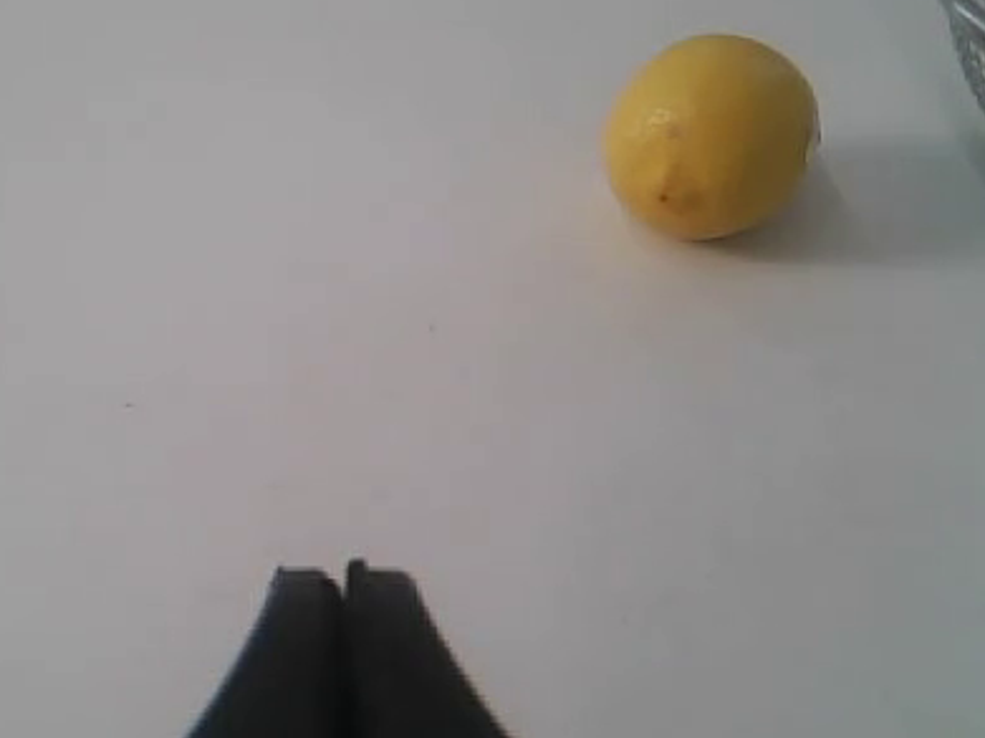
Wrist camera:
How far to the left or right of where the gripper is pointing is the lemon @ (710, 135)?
10.2 centimeters to the right, approximately.

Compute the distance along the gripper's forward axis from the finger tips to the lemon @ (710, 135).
23.2 centimeters more.

